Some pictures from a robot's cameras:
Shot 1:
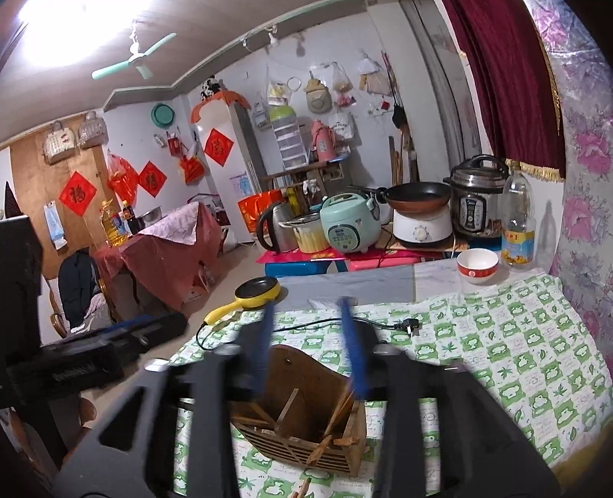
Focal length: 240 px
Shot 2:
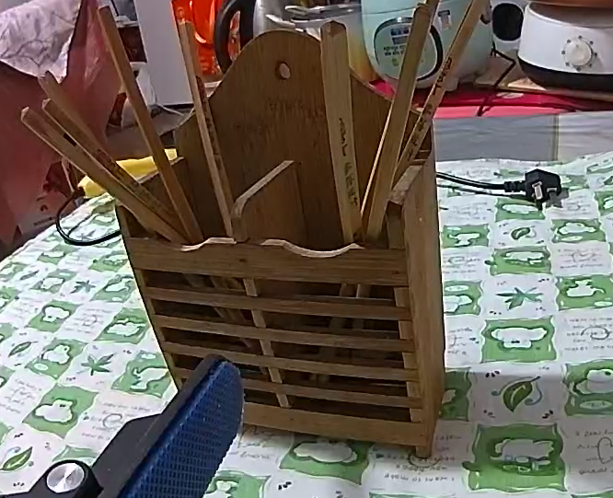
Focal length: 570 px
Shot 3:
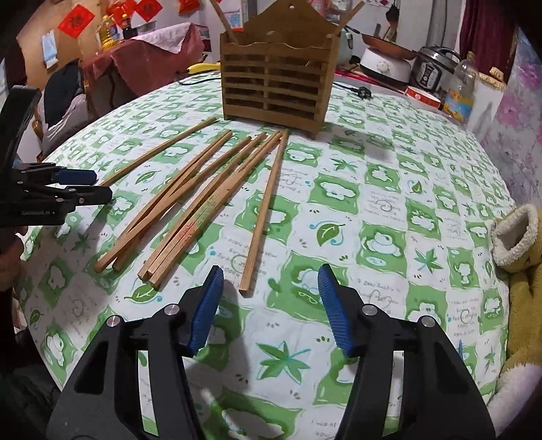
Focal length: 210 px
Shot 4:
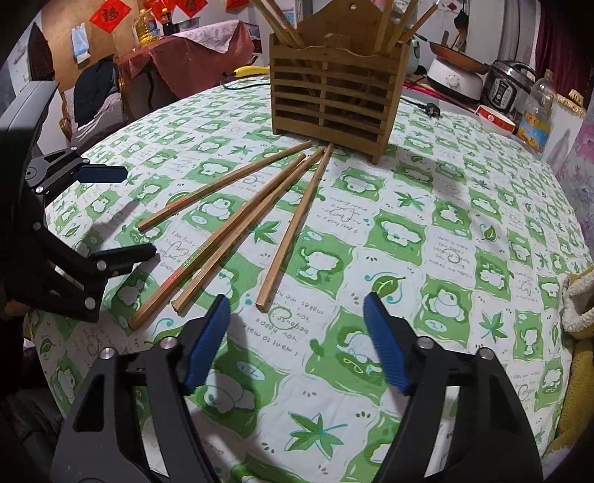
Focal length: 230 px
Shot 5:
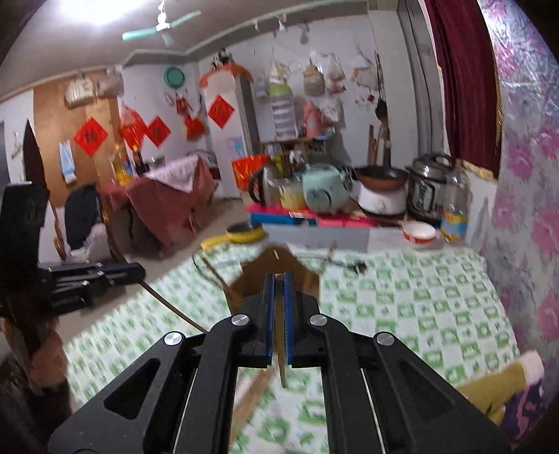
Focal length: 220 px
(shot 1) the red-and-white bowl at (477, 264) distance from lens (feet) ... 1.6
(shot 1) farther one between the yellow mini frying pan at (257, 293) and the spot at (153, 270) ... spot at (153, 270)
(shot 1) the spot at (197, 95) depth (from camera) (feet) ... 7.7
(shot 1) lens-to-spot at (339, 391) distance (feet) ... 0.7
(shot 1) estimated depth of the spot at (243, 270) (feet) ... 7.1
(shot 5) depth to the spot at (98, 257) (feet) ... 3.7
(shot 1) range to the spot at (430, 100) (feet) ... 5.1
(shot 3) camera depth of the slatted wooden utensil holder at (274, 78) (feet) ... 0.7
